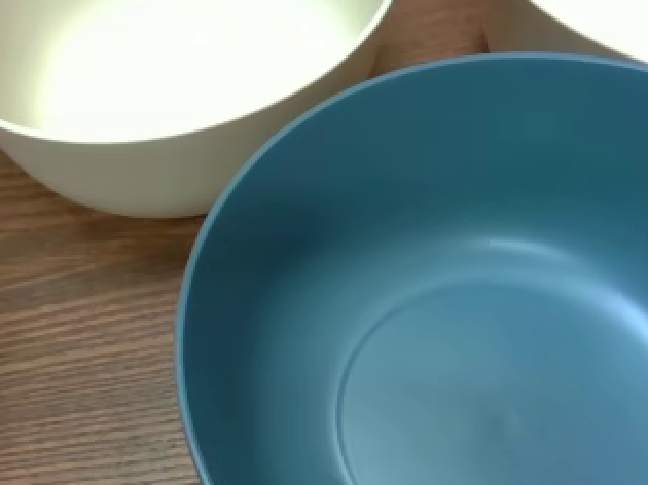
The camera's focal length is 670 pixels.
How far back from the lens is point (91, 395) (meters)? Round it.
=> Around 0.20 meters.
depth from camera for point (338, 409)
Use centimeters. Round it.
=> Somewhere near 20 centimeters.
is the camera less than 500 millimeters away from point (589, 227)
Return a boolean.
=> true
